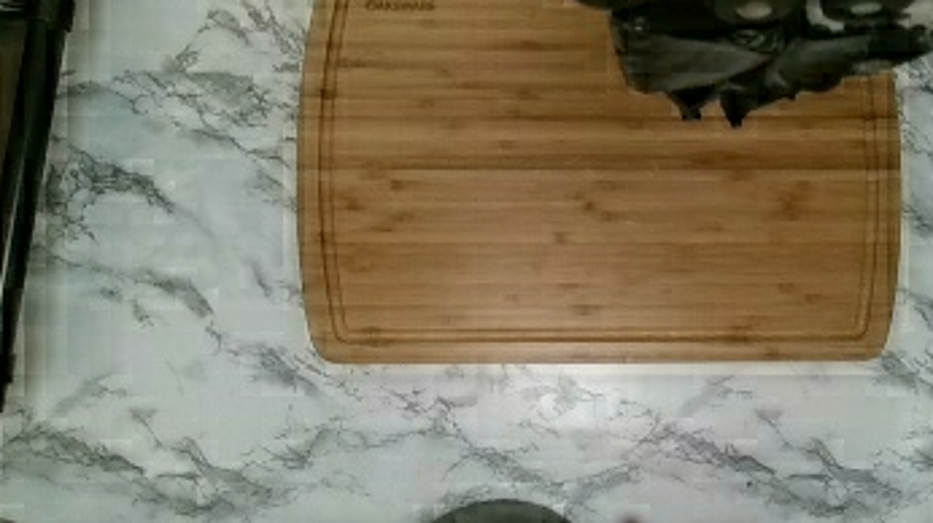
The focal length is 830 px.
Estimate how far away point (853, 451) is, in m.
0.587
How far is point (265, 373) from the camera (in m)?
0.583
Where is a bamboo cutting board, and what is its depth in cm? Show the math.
Position in the image: (589, 214)
Edges: (297, 157), (899, 157)
Apparent span = 899 − 297 = 602 px
Real span ≈ 42.0 cm
Distance = focal length × real span ÷ apparent span = 830 × 42.0 ÷ 602 = 57.9 cm
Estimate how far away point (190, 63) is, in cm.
60.3
